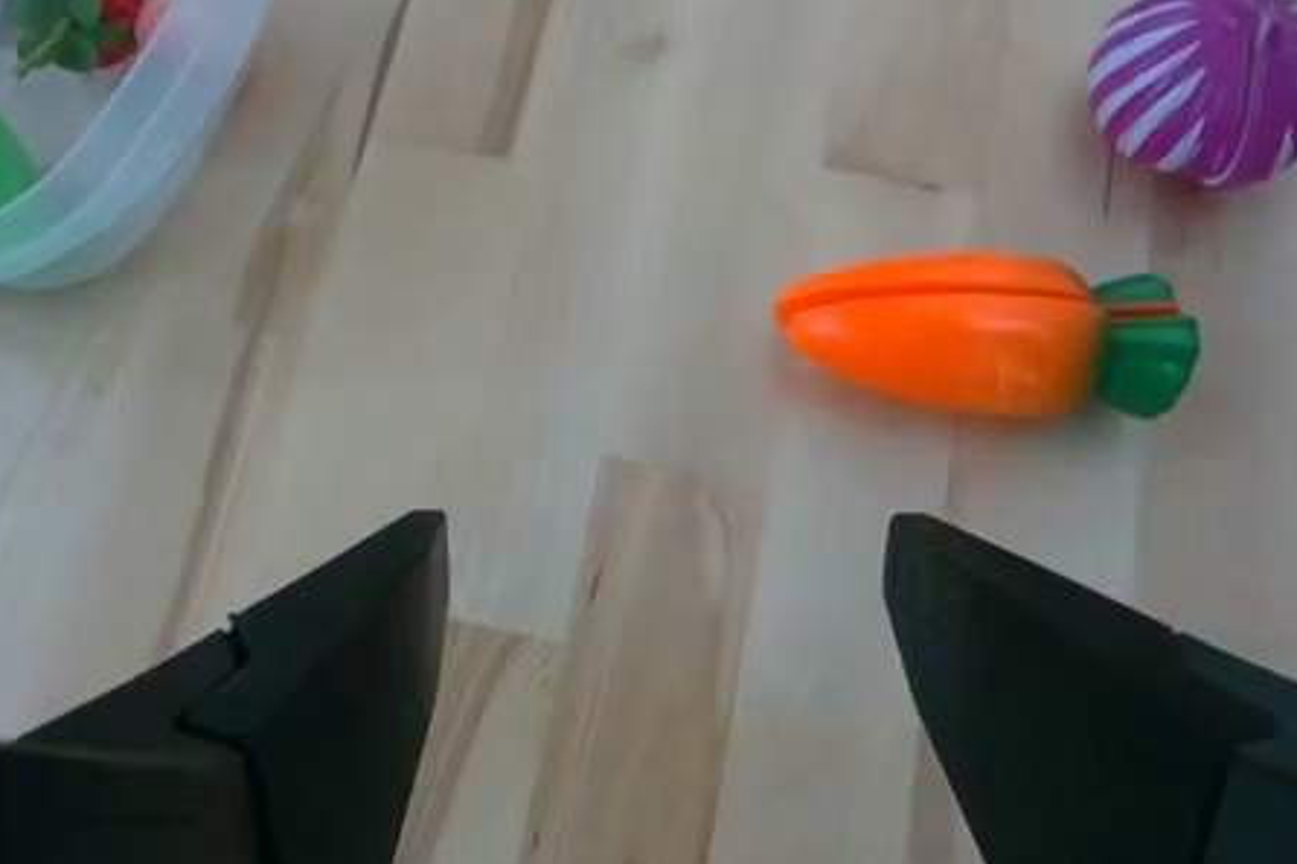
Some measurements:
Operator: Could you tell me the width of the orange toy carrot? I need it in cm.
Robot: 3.7
Operator: The orange toy carrot length? I need it in cm.
Robot: 9.3
Operator: Where along the depth axis is the strawberry at <74, 4>, counting from the camera? I need it in cm.
Robot: 25.9
